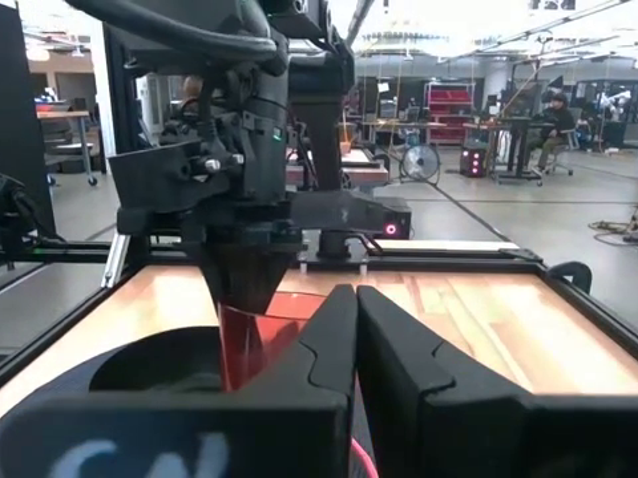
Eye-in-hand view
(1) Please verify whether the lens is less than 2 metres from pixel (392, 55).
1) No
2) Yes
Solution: 1) No
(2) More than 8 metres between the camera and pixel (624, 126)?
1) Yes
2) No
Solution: 2) No
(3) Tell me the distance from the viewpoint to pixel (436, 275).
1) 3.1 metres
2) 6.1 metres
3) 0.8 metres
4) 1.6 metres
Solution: 3) 0.8 metres
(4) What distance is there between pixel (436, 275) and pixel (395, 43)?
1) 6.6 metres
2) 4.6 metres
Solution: 2) 4.6 metres
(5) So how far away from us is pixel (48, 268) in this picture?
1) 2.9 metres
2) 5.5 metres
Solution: 1) 2.9 metres
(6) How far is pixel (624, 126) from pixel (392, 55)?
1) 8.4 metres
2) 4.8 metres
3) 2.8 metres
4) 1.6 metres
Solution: 3) 2.8 metres
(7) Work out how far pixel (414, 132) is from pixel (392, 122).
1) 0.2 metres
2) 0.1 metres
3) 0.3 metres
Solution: 3) 0.3 metres
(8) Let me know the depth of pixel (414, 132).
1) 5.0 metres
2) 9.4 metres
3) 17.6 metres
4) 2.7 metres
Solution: 1) 5.0 metres
